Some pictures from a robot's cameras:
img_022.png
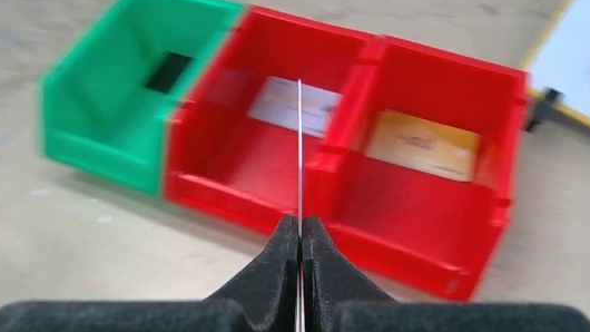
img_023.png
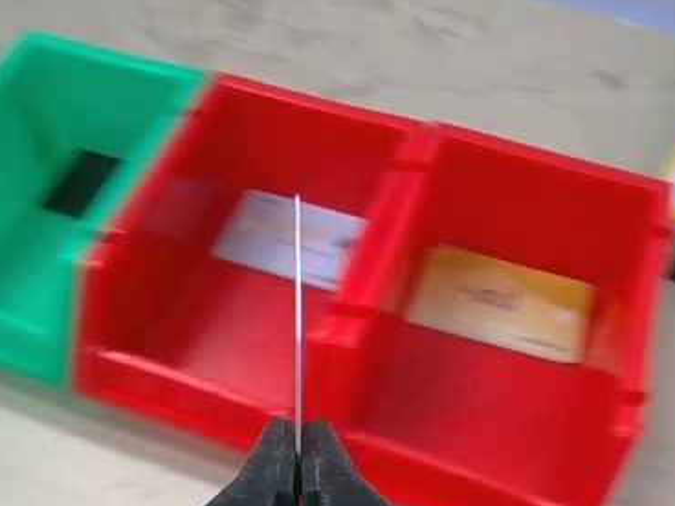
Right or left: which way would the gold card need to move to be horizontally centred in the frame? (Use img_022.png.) left
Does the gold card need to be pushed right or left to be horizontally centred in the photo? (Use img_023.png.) left
